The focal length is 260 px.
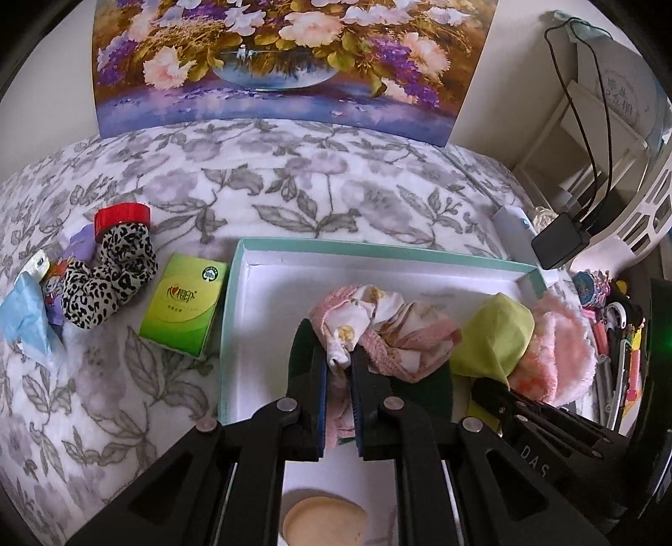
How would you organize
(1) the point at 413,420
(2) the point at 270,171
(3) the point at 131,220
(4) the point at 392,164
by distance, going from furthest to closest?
(4) the point at 392,164
(2) the point at 270,171
(3) the point at 131,220
(1) the point at 413,420

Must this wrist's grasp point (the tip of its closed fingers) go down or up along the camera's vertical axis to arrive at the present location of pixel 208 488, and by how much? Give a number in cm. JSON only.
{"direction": "down", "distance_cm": 1.6}

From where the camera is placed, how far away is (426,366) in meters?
0.121

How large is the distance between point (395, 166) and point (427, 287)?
16.9cm

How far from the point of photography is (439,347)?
124 mm

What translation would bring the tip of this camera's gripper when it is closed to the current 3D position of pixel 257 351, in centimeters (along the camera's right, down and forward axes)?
(-4.9, 0.5, 2.5)

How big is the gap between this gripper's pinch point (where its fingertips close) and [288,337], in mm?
45

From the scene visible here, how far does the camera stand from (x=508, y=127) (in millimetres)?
358

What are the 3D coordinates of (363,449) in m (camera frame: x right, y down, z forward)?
(0.009, 0.048, 0.066)

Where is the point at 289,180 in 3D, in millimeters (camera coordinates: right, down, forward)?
(-45, -107, 236)

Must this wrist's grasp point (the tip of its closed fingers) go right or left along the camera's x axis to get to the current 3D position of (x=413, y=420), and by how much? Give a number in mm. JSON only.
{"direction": "right", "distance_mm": 24}

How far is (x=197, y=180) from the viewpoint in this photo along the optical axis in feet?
0.678

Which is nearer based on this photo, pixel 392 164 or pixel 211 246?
pixel 211 246

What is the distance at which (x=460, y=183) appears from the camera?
306mm

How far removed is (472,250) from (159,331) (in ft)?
0.944

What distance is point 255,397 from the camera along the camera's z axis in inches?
5.58

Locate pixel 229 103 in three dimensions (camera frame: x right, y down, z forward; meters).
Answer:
(-0.147, -0.258, 0.268)

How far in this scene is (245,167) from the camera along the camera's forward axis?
0.778 feet

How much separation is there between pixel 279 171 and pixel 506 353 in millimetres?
260

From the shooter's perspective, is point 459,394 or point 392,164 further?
point 392,164

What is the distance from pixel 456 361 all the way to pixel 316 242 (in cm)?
12.6

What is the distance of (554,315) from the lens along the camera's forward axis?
17.6 centimetres

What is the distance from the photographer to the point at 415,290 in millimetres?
201

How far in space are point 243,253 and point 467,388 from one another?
0.630ft

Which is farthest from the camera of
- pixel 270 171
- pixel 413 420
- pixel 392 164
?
pixel 392 164

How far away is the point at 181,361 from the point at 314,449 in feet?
0.405

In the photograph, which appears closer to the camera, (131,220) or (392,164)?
(131,220)
